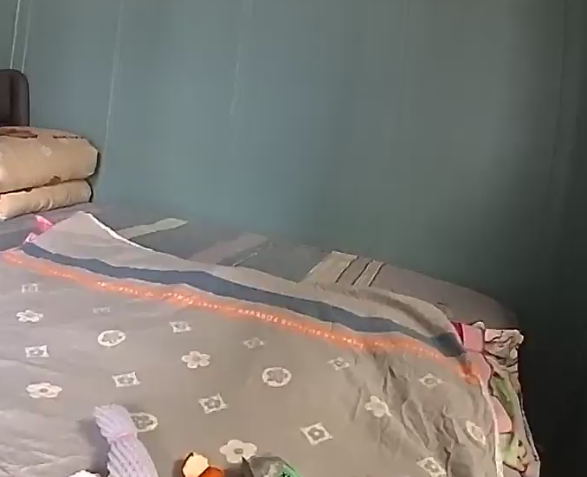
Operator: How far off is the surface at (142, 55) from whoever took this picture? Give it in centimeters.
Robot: 216.1
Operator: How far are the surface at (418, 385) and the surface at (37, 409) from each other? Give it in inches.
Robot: 22.1
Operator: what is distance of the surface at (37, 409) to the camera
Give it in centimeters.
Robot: 59.2
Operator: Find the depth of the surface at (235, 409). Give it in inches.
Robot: 27.3
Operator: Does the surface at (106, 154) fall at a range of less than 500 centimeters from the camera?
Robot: Yes.
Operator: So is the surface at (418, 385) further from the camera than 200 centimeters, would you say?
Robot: No.
